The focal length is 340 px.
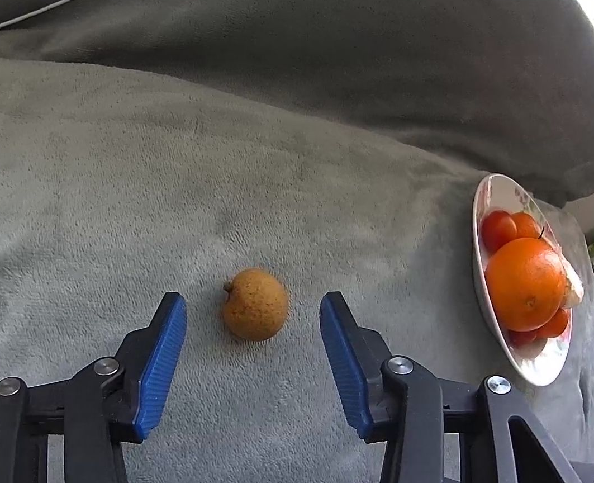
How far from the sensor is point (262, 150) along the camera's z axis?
0.184m

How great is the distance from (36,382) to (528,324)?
0.264m

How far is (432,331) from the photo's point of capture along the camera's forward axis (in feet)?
0.648

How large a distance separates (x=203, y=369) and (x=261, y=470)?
0.053 metres

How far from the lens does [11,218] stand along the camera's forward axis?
0.109 metres

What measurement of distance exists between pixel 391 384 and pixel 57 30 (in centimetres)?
25.3

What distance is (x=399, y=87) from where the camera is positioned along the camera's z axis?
0.797 ft

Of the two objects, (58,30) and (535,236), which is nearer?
(58,30)

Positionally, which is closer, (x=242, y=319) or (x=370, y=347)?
(x=370, y=347)

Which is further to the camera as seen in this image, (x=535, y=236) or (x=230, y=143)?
(x=535, y=236)

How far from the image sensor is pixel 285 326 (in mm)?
157

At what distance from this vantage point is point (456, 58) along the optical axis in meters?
0.213

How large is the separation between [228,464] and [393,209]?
0.174 meters

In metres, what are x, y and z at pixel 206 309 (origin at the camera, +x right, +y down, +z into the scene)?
(-0.038, 0.030, 0.142)

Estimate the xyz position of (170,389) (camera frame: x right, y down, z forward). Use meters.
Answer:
(-0.049, 0.061, 0.123)

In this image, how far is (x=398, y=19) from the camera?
0.181m

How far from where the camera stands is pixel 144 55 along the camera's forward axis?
17.4 centimetres

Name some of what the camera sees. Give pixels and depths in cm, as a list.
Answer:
- grey cushion [37,232]: 11.4 cm
